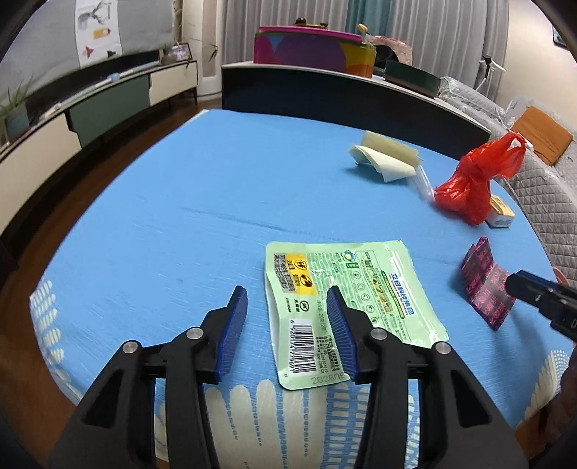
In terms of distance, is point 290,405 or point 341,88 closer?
point 290,405

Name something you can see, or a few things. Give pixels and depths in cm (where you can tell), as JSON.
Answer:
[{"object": "blue table", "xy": [178, 201], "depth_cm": 19.3}, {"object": "flat green wrapper", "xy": [346, 289]}, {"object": "low cabinet", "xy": [87, 107]}, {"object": "dark counter", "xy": [361, 96], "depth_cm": 33.7}]

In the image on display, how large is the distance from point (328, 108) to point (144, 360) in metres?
0.437

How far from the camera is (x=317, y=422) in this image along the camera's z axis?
8.6cm

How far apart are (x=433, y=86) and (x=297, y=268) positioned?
0.516 meters

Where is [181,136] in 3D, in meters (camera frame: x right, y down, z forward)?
(-0.157, -0.143, 0.280)

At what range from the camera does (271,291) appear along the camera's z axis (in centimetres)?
13.8

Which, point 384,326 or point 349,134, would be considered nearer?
point 384,326

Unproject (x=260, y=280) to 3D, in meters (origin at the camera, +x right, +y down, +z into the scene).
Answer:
(-0.018, 0.031, 0.147)

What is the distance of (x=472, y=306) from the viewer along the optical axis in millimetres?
138

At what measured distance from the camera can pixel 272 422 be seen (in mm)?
85

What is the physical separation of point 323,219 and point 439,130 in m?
0.361

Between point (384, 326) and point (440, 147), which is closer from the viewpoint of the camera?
point (384, 326)

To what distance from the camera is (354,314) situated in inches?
3.52

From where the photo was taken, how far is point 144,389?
0.171 feet

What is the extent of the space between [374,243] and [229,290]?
0.120 m

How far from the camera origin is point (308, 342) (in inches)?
4.60

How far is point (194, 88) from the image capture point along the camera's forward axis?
1.441 meters
